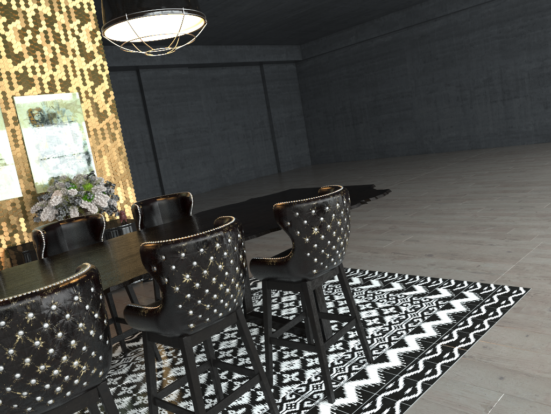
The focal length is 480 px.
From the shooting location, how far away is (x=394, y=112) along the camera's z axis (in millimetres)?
15190

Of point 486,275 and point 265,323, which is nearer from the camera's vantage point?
point 265,323

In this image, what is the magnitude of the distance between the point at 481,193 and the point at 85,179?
5.65 meters

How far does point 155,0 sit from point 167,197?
67.7 inches

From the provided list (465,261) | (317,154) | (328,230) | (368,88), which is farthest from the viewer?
(317,154)

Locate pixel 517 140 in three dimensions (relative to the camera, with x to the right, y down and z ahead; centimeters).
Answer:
(647, -163, 1276)

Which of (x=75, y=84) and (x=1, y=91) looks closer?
(x=1, y=91)

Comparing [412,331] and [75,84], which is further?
[75,84]

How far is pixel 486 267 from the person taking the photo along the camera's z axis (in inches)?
163

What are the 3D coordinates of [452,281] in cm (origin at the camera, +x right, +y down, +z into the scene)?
(146, 65, 393)

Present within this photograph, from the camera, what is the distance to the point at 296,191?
4.13 m

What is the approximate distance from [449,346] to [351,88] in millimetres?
14157

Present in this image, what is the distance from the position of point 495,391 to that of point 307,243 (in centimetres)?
119

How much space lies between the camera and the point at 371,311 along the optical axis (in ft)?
11.8

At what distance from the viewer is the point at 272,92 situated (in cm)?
1687

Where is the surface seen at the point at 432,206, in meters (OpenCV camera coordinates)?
(2.30, 0.06, 7.00)

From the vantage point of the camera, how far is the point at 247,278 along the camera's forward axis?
380 cm

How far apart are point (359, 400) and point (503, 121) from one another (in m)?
12.3

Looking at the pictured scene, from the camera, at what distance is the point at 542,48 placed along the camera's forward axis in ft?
38.9

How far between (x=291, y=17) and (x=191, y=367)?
12.0 meters

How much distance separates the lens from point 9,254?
507 cm

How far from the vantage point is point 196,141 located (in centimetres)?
1467

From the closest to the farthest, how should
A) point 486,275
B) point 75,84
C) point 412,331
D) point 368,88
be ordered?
1. point 412,331
2. point 486,275
3. point 75,84
4. point 368,88
